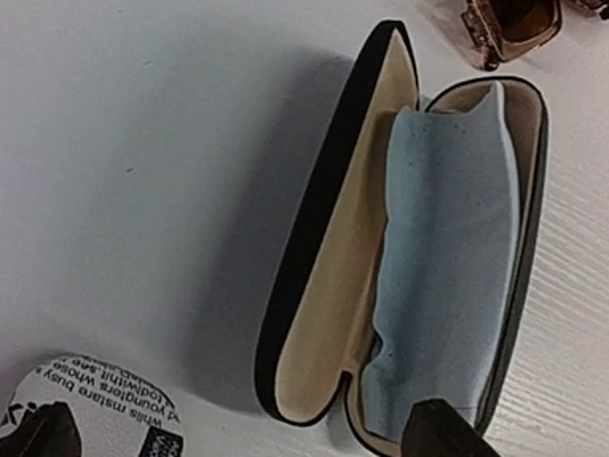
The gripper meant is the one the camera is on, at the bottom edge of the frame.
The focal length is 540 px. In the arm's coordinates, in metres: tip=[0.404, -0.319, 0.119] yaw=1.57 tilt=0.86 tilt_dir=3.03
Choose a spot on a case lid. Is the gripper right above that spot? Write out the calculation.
Case lid: pixel (316, 338)
Going straight down, the gripper lands at: (202, 408)
Offset right in the image ≈ 0.035 m
Offset up in the image ≈ 0.026 m
Image right, in the arm's axes = (cos(yaw), sin(yaw)) = (cos(1.57), sin(1.57)) = (0.001, 1.000)
Image up, in the arm's axes = (-sin(yaw), cos(yaw)) = (-1.000, 0.001)
Move = offset right · image right + offset up · image up = 0.035 · (0.001, 1.000) + 0.026 · (-1.000, 0.001) = (-0.026, 0.035) m
New position = tip + move = (0.404, -0.319) + (-0.026, 0.035) = (0.378, -0.284) m
Length of the move = √((-0.026)² + 0.035²) = 0.044 m
Lined up (within 0.02 m)? 0.044 ≥ 0.02, so no
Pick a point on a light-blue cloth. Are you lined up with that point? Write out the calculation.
Light-blue cloth: pixel (451, 166)
Going straight down, the gripper lands at: (202, 408)
Offset right in the image ≈ 0.098 m
Offset up in the image ≈ 0.093 m
Image right, in the arm's axes = (cos(yaw), sin(yaw)) = (cos(1.57), sin(1.57)) = (0.001, 1.000)
Image up, in the arm's axes = (-sin(yaw), cos(yaw)) = (-1.000, 0.001)
Move = offset right · image right + offset up · image up = 0.098 · (0.001, 1.000) + 0.093 · (-1.000, 0.001) = (-0.093, 0.098) m
New position = tip + move = (0.404, -0.319) + (-0.093, 0.098) = (0.311, -0.221) m
Length of the move = √((-0.093)² + 0.098²) = 0.135 m
Lined up (within 0.02 m)? 0.135 ≥ 0.02, so no
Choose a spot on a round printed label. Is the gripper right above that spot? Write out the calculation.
Round printed label: pixel (125, 417)
Going straight down, the gripper lands at: (202, 408)
Offset right in the image ≈ -0.027 m
Offset up in the image ≈ -0.002 m
Image right, in the arm's axes = (cos(yaw), sin(yaw)) = (cos(1.57), sin(1.57)) = (0.001, 1.000)
Image up, in the arm's axes = (-sin(yaw), cos(yaw)) = (-1.000, 0.001)
Move = offset right · image right + offset up · image up = -0.027 · (0.001, 1.000) + (-0.002) · (-1.000, 0.001) = (0.002, -0.027) m
New position = tip + move = (0.404, -0.319) + (0.002, -0.027) = (0.406, -0.346) m
Length of the move = √(0.002² + (-0.027)²) = 0.027 m
Lined up (within 0.02 m)? 0.027 ≥ 0.02, so no
